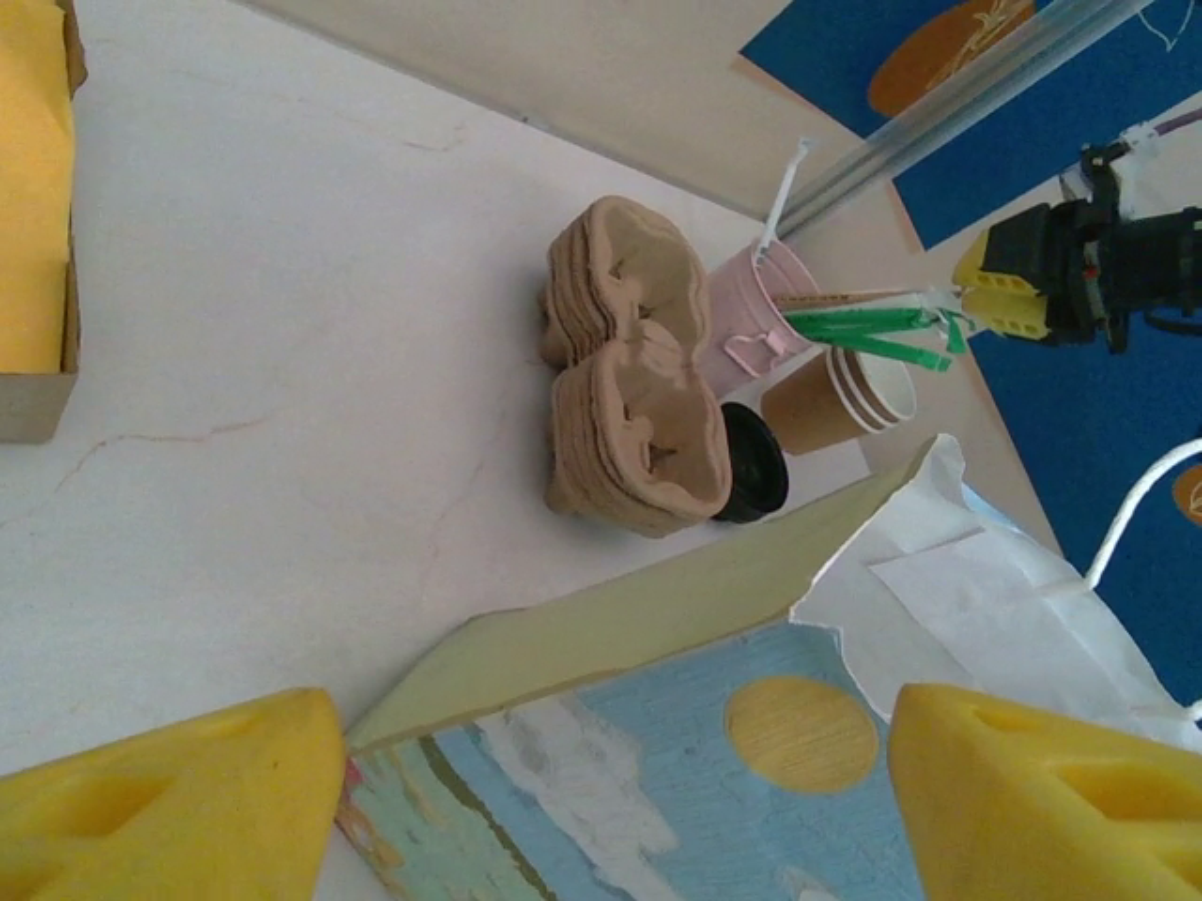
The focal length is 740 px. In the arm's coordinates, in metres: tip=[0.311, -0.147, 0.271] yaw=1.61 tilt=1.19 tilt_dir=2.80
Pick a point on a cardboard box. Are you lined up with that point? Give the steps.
Cardboard box: pixel (30, 398)
Spot straight below the gripper: (117, 863)
Gap right in the image ≈ -0.081 m
Gap up in the image ≈ 0.135 m
Image right, in the arm's axes = (cos(yaw), sin(yaw)) = (cos(1.61), sin(1.61)) = (-0.039, 0.999)
Image up, in the arm's axes = (-sin(yaw), cos(yaw)) = (-0.999, -0.039)
Move = gap right × image right + gap up × image up = -0.081 × (-0.039, 0.999) + 0.135 × (-0.999, -0.039) = (-0.132, -0.086) m
Goal = tip + move = (0.311, -0.147) + (-0.132, -0.086) = (0.179, -0.233) m
Length of the move = √((-0.132)² + (-0.086)²) = 0.158 m
Lined up (within 0.02 m)? 0.158 ≥ 0.02, so no
